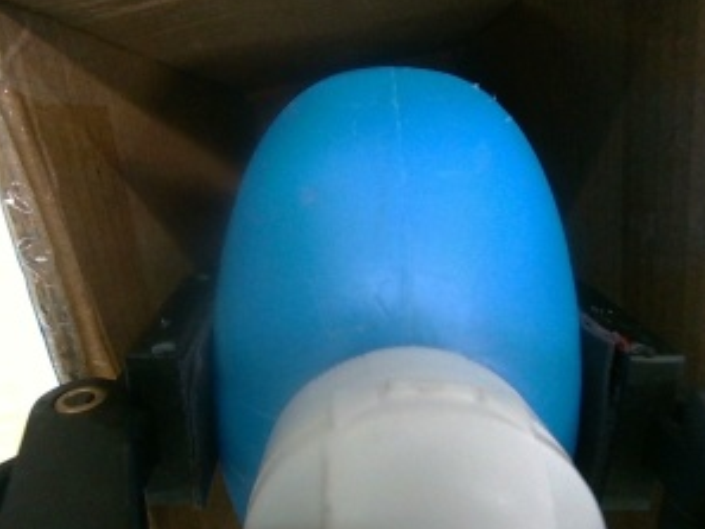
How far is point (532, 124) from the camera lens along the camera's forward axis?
0.451ft

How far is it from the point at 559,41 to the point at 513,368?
0.081 m

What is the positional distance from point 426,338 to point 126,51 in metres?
0.082

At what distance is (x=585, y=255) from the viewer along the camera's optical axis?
0.355 feet

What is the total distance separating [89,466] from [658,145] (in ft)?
0.303

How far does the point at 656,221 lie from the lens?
89 millimetres

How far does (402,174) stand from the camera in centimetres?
6.7

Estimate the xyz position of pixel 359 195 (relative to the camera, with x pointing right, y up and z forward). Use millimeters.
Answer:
(1, 9, 67)

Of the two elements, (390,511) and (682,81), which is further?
(682,81)

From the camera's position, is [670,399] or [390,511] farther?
[670,399]

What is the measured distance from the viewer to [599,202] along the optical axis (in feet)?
0.354

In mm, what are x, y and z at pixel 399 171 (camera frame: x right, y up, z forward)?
(6, 12, 67)

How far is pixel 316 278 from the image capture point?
2.60 inches

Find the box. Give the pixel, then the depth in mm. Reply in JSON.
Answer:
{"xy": [98, 219], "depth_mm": 84}

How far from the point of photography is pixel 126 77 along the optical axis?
3.94 inches

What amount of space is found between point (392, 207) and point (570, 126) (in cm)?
7.0

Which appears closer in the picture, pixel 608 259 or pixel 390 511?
pixel 390 511

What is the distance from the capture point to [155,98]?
104 mm
